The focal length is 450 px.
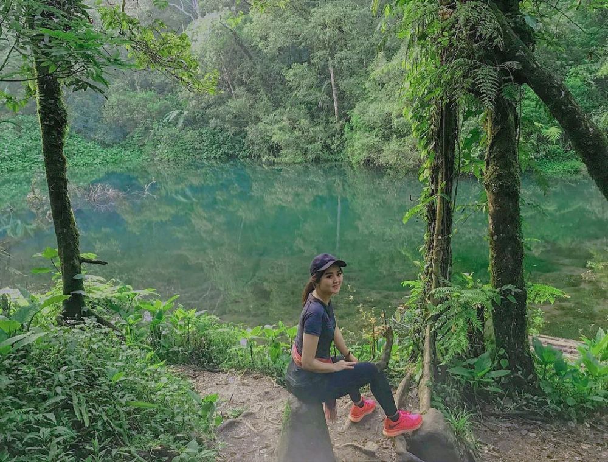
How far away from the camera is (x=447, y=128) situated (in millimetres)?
3482

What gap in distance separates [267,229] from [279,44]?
17.2 m

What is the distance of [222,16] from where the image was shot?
26594 mm

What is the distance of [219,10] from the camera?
3388 cm

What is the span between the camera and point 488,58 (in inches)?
123

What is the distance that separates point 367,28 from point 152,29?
23527mm

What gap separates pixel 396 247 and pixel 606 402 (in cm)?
864

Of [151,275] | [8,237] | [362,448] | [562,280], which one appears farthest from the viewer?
[8,237]

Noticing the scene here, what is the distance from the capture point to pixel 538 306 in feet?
24.5

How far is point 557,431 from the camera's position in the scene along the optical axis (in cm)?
323

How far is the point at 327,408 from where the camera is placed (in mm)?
3176

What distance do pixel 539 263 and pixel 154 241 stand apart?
34.9ft

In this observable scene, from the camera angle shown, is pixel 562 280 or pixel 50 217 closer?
pixel 562 280

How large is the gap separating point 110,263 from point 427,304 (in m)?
9.84

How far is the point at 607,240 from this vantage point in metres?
11.2

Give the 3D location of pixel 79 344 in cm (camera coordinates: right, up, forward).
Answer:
(-156, -79, 313)

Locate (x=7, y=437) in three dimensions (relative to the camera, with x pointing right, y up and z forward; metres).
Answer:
(-1.42, -0.99, 2.16)

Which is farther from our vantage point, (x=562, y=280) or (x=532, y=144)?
(x=562, y=280)

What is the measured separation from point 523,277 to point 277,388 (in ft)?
7.56

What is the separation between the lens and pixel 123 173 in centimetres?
2853

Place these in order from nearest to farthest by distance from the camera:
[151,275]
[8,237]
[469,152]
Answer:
[469,152], [151,275], [8,237]

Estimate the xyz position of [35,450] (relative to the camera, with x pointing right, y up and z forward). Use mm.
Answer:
(-1337, -1090, 2244)
